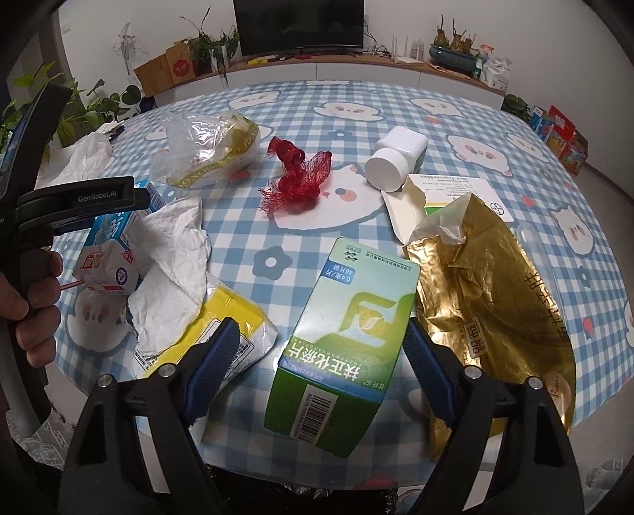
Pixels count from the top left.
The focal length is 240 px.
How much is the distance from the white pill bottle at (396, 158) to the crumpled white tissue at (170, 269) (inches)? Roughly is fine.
Approx. 8 in.
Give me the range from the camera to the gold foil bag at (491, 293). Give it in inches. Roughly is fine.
Approx. 4 in.
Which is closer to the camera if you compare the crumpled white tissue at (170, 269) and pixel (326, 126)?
The crumpled white tissue at (170, 269).
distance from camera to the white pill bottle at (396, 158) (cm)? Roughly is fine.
Approx. 19 cm.
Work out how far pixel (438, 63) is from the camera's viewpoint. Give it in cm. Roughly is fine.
Approx. 97 cm.
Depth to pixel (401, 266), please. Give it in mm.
Approx. 121 mm.
